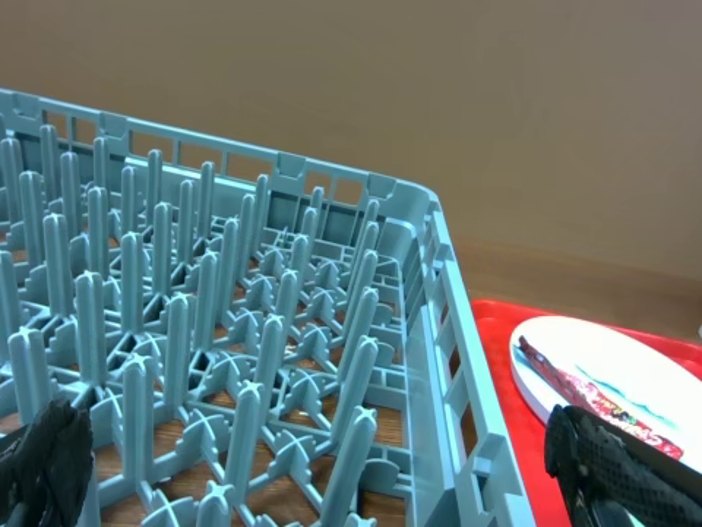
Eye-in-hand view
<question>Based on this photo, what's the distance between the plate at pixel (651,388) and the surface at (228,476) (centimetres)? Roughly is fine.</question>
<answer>39 centimetres</answer>
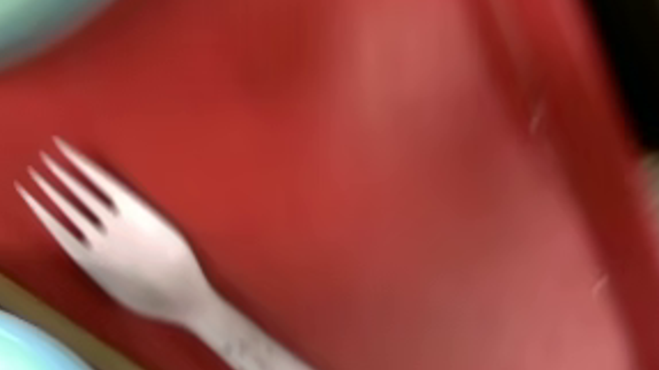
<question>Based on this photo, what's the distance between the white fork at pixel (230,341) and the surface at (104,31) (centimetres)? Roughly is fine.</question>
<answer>9 centimetres</answer>
